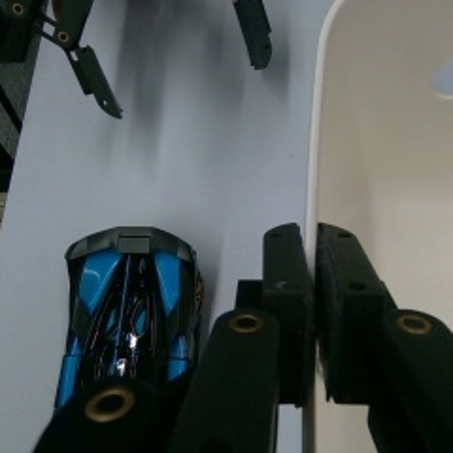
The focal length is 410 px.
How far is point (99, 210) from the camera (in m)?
0.256
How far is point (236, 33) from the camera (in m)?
0.298
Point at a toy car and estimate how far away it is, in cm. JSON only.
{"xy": [134, 274], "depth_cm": 21.2}
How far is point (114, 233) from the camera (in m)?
0.216
